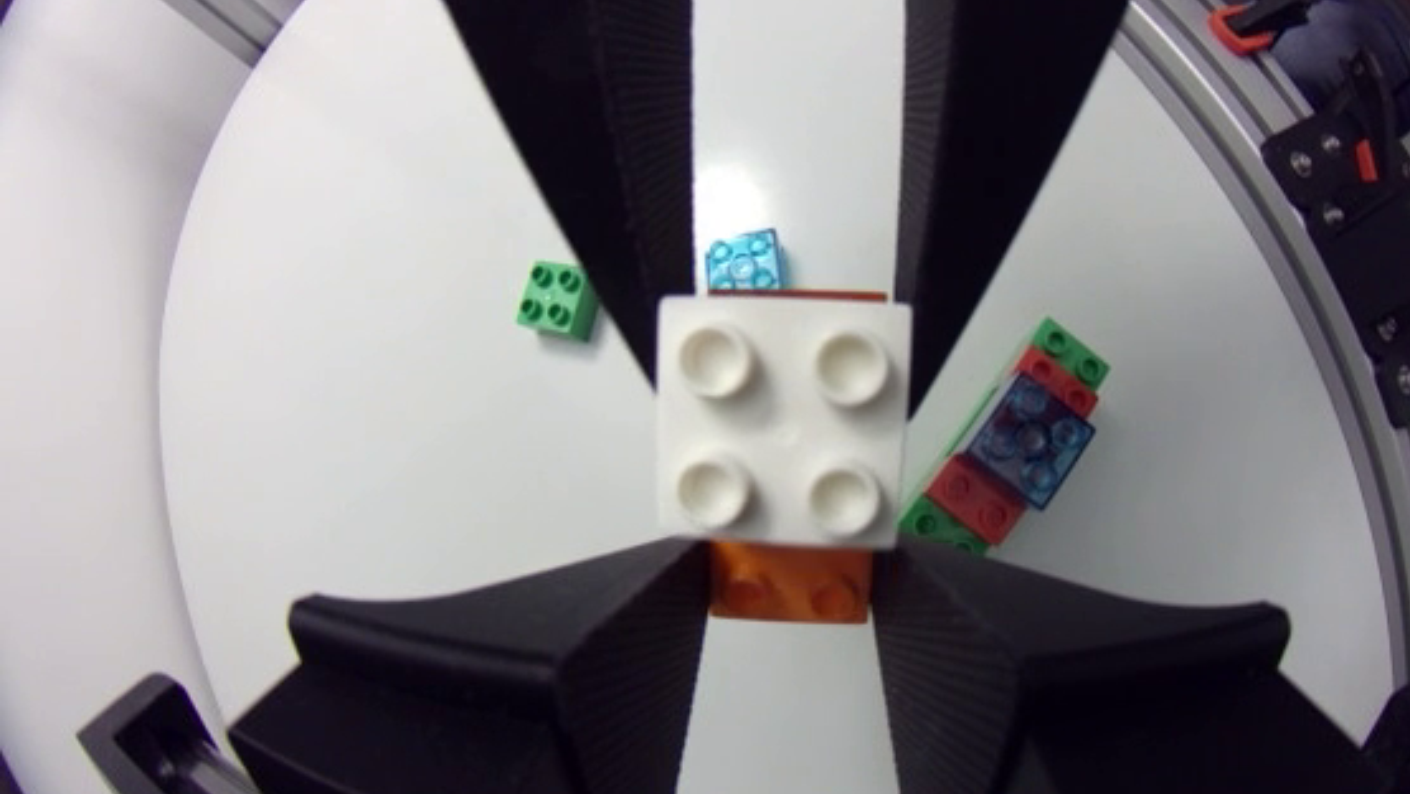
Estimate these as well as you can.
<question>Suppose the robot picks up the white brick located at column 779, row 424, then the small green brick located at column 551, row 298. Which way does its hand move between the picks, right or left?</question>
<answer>Left.</answer>
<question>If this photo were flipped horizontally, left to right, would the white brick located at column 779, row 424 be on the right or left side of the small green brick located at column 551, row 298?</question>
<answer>Left.</answer>
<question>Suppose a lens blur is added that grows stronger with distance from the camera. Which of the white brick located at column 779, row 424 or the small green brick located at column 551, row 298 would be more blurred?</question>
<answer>The small green brick.</answer>
